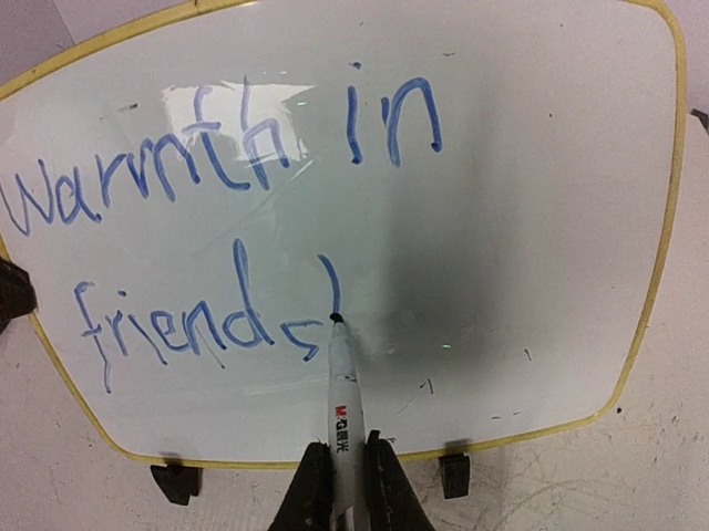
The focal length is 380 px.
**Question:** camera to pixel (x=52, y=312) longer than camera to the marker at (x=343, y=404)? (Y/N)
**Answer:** Y

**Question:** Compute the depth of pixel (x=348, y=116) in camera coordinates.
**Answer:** Its depth is about 10.9 cm.

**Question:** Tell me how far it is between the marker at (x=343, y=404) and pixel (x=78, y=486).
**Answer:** approx 24.9 cm

